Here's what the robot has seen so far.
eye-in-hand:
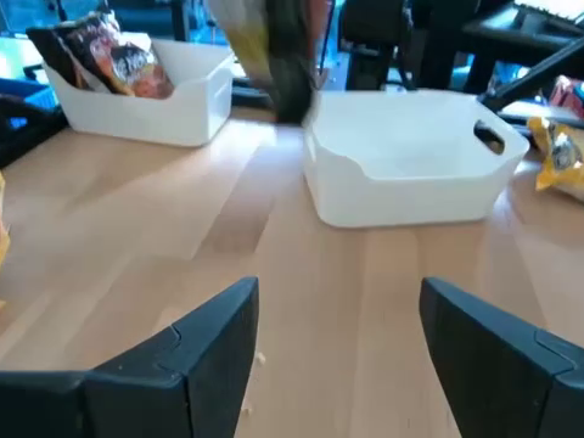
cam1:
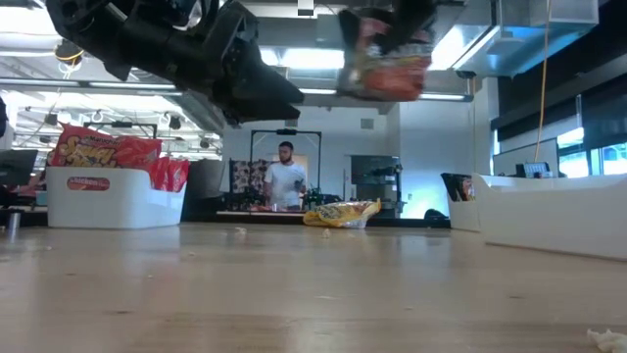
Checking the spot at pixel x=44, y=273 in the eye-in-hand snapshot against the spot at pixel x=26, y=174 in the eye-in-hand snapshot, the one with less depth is the spot at pixel x=44, y=273 in the eye-in-hand snapshot.
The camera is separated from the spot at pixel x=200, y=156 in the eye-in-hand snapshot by 46.2 cm.
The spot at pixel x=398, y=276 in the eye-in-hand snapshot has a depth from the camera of 32.4 cm.
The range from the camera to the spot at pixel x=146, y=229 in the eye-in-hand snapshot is 35.4 cm.
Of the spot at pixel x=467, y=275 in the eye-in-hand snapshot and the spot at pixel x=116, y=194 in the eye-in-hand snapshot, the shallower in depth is the spot at pixel x=467, y=275 in the eye-in-hand snapshot.
